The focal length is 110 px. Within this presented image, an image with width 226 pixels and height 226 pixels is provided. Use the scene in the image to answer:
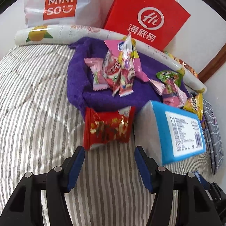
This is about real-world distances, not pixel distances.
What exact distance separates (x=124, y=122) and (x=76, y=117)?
71 millimetres

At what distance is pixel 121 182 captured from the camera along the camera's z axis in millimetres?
126

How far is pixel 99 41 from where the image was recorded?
23.0 centimetres

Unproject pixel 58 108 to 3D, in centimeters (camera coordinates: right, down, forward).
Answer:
(-8.3, -0.8, 14.7)

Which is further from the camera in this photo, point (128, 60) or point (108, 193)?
point (128, 60)

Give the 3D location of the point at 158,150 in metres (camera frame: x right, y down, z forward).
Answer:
(0.054, 0.043, 0.113)

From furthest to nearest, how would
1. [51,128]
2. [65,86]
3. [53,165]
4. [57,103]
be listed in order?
[65,86] → [57,103] → [51,128] → [53,165]

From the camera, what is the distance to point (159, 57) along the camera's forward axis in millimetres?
293

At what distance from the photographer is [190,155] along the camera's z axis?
0.406 ft

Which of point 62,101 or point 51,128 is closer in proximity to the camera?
point 51,128

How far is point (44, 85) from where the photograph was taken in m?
0.157

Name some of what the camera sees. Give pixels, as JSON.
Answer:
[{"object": "white plastic bag", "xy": [50, 10]}, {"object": "red box", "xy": [148, 22]}]

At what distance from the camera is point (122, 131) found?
0.443ft

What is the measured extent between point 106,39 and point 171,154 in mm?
287

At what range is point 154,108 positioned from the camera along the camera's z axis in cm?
13.4

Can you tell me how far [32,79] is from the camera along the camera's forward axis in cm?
15.3

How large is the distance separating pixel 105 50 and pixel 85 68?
0.126m

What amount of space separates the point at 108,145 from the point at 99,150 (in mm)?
15
